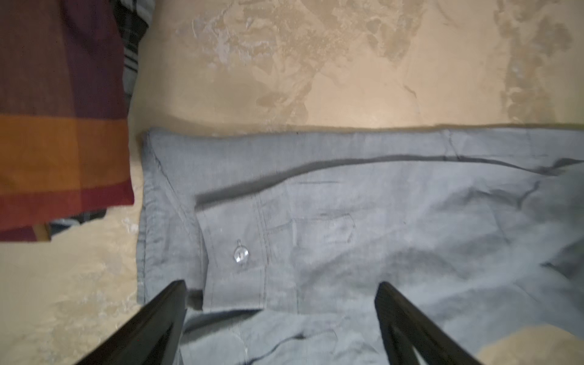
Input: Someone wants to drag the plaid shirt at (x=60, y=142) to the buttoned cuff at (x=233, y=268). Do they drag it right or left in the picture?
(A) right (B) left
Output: (A) right
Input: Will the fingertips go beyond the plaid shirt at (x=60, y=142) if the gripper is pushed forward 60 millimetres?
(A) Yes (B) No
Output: (A) Yes
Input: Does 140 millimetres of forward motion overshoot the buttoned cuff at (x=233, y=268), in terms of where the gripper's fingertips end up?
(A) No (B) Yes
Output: (B) Yes
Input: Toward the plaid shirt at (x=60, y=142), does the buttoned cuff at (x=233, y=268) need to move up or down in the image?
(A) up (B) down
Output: (A) up
